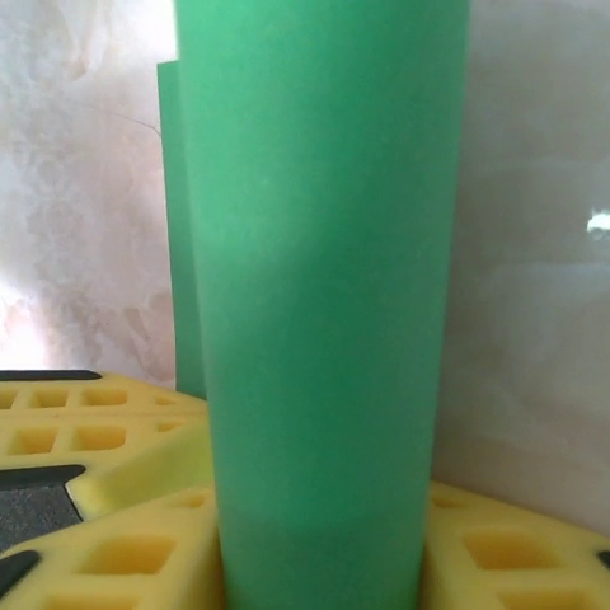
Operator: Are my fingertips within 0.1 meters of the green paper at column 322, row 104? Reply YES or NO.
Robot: YES
